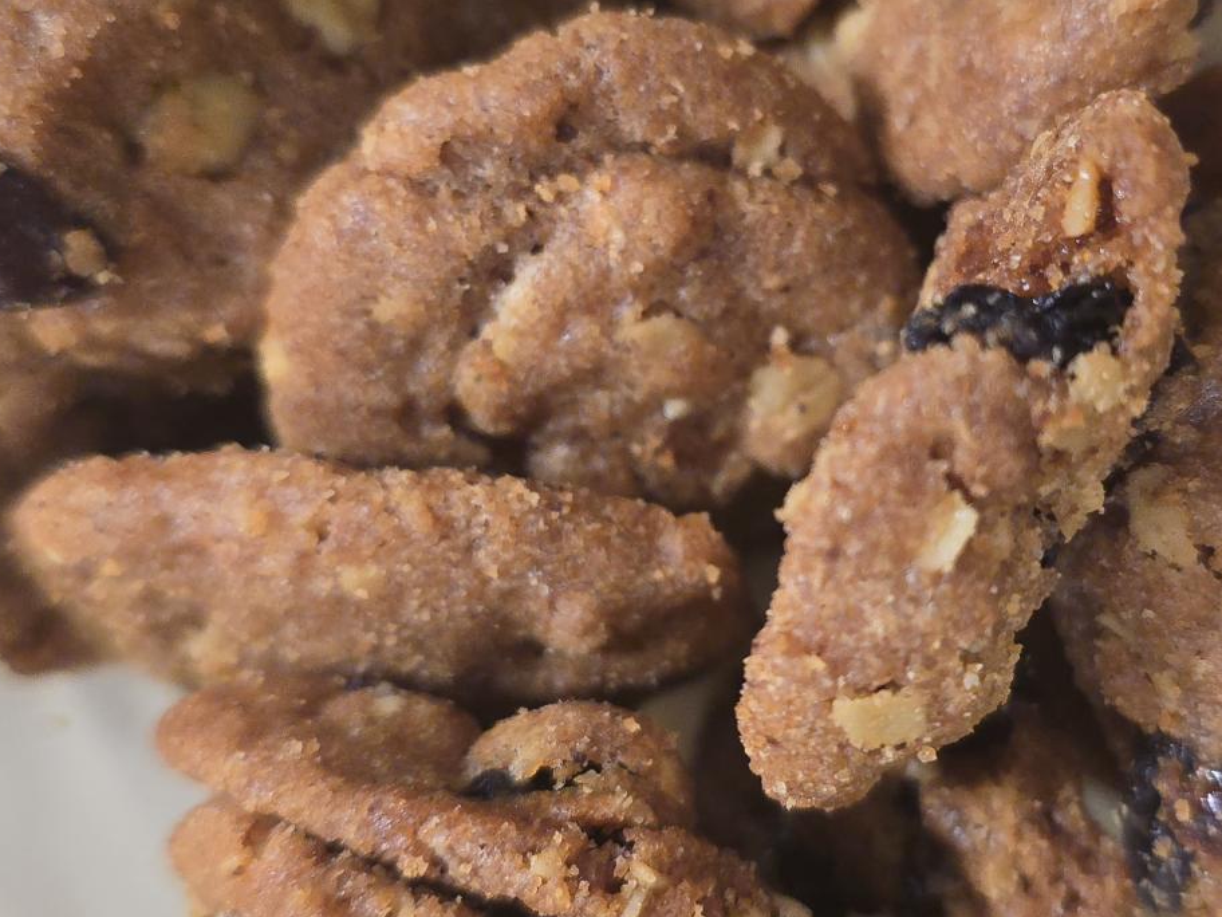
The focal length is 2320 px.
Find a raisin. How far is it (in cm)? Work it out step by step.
Pixel: (1024, 319)
Edges: (903, 327), (1124, 315)
Span in pixels = √((1124 − 903)² + (327 − 315)²) = 221 px
Physical span ≈ 1.2 cm
Distance from the camera = focal length × physical span / span in pixels = 2320 × 1.2 / 221 = 12.6 cm
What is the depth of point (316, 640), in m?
0.155
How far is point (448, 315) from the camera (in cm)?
15.4
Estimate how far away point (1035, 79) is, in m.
0.157
